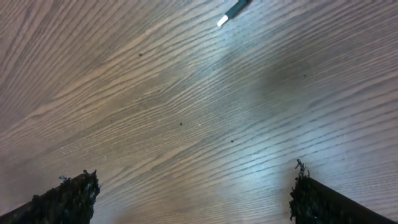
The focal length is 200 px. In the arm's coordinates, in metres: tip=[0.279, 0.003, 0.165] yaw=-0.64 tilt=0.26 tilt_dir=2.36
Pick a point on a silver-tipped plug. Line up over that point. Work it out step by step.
Silver-tipped plug: at (234, 11)
Spot straight below the gripper: (234, 87)
Gap right in the image: about -0.005 m
Gap up in the image: about 0.086 m
Image right, in the arm's axes = (cos(yaw), sin(yaw)) = (cos(-0.64), sin(-0.64)) = (0.802, -0.597)
Image up, in the arm's axes = (-sin(yaw), cos(yaw)) = (0.597, 0.802)
Move = gap right * image right + gap up * image up = -0.005 * (0.802, -0.597) + 0.086 * (0.597, 0.802) = (0.047, 0.072) m
Goal = tip + move = (0.279, 0.003) + (0.047, 0.072) = (0.326, 0.075) m
Length of the move = sqrt(0.047^2 + 0.072^2) = 0.086 m
Lined up before the move (within 0.02 m)? 0.086 >= 0.02, so no
